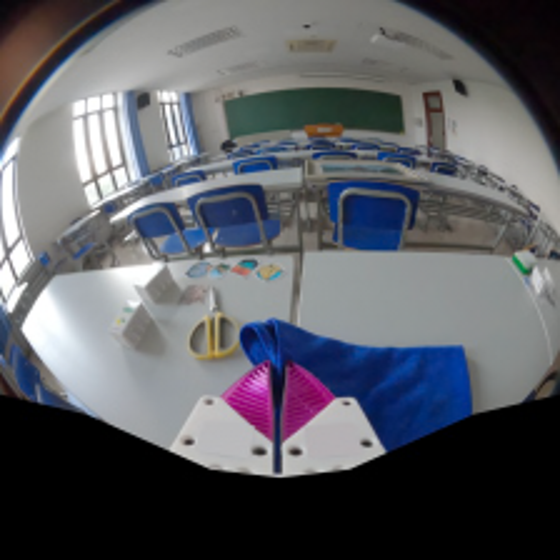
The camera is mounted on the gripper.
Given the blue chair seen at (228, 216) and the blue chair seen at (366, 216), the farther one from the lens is the blue chair seen at (228, 216).
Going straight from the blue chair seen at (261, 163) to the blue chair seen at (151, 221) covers 108.0 cm.
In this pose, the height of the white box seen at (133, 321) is 4.7 cm.
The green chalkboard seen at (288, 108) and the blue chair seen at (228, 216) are 613.2 cm apart.
